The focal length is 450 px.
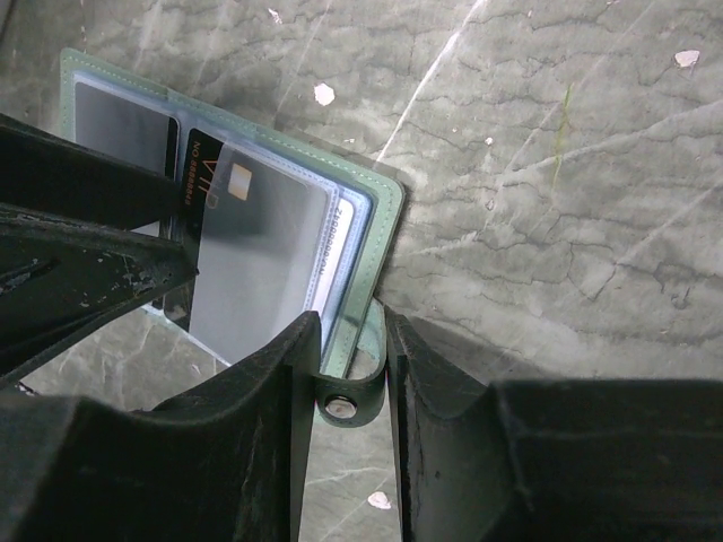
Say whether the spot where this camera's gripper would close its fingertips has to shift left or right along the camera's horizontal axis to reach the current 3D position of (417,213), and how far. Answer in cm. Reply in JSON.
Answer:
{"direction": "right", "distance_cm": 1.8}

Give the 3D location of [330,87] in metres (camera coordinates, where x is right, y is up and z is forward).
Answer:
(-0.013, 0.058, 0.141)

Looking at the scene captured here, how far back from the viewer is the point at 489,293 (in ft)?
0.453

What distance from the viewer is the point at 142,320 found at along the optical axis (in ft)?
0.717

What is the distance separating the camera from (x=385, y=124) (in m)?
0.137

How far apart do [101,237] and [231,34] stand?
0.083m

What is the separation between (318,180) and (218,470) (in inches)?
4.20

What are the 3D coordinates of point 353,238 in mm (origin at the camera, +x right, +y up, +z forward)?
(-6, 10, 146)

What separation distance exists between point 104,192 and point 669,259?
0.181 m

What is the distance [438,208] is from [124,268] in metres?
0.094

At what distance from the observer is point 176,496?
4.8cm

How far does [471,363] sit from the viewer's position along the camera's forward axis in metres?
0.148

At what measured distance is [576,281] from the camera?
0.126 metres

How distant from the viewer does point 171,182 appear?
6.66 inches

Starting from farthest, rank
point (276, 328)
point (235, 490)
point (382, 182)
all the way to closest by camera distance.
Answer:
point (276, 328), point (382, 182), point (235, 490)

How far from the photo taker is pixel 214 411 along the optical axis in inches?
2.71

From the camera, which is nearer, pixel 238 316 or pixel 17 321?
pixel 17 321

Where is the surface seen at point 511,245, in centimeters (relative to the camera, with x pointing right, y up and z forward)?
(4.2, 0.7, 13.1)

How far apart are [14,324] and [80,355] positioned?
0.515 feet

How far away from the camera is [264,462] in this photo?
7.2cm

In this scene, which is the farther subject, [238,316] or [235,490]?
[238,316]

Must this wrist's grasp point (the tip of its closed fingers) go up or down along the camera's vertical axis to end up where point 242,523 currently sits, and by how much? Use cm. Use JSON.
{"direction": "down", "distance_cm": 2.3}

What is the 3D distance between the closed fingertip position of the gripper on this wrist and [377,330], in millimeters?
11

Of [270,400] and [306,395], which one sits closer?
[270,400]

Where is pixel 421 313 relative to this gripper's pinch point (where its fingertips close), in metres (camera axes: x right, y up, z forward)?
(0.021, 0.001, 0.001)

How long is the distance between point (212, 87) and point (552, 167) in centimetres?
12.1

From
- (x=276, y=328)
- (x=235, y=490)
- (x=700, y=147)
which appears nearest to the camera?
(x=235, y=490)
